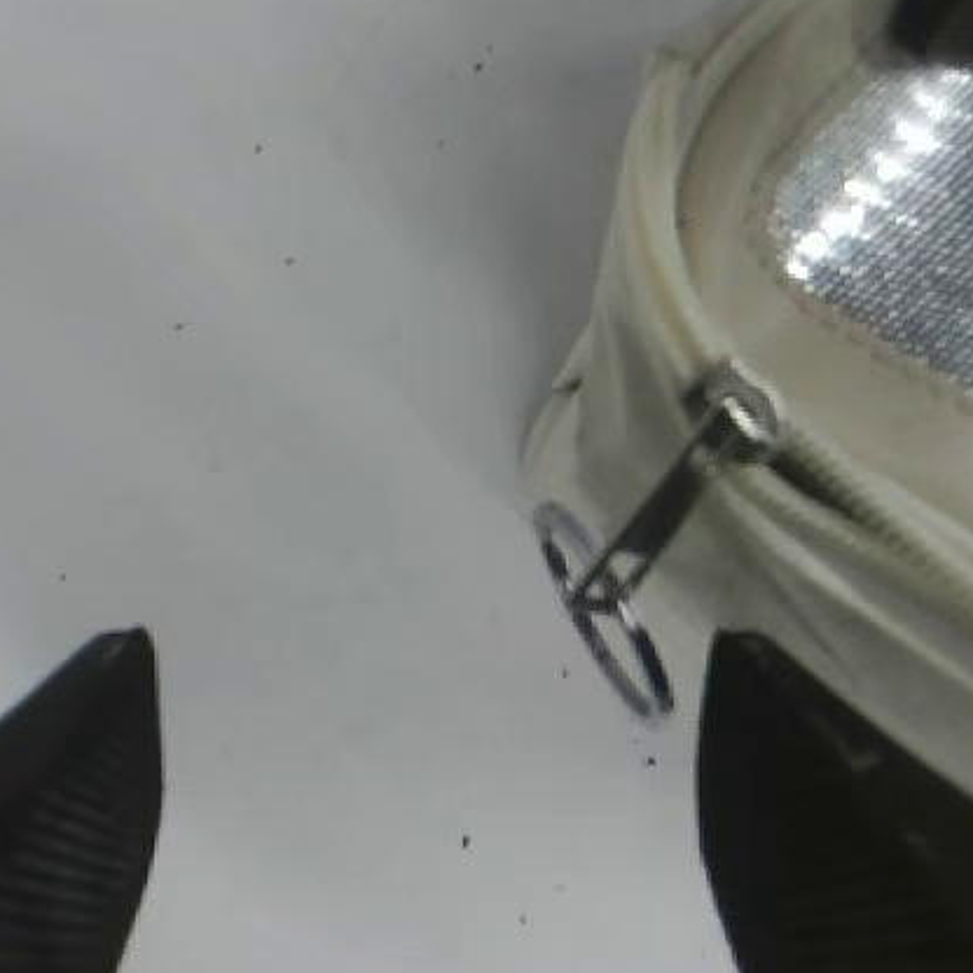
### Could you tell me how far to the left or right the bag @ 866,340 is from the fingers?
right by 53 millimetres

### How far from the camera would you say the bag @ 866,340 is?
140 millimetres

### Q: Based on the wrist camera image, which vertical direction must the end effector shift to point directly at the bag @ 866,340?
up

